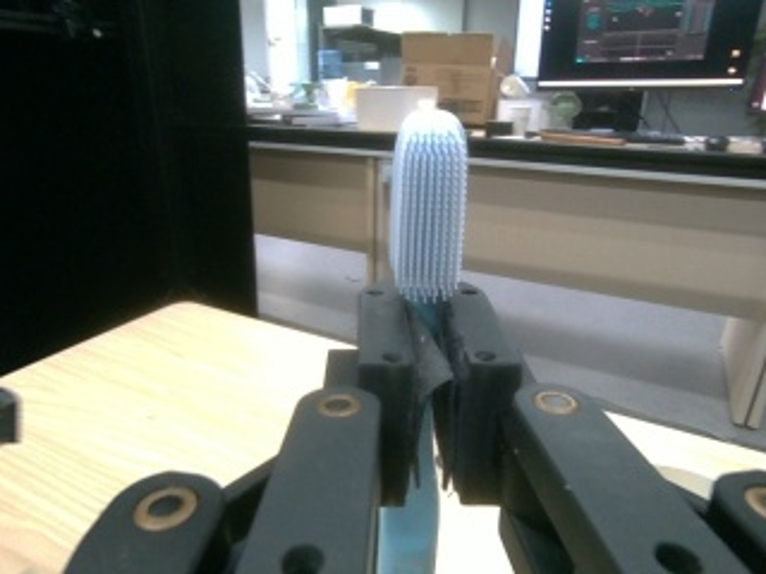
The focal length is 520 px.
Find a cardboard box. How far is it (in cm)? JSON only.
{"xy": [460, 63], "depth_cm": 180.8}
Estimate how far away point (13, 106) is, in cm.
113.1
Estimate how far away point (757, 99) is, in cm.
142.4
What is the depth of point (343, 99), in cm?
187.6
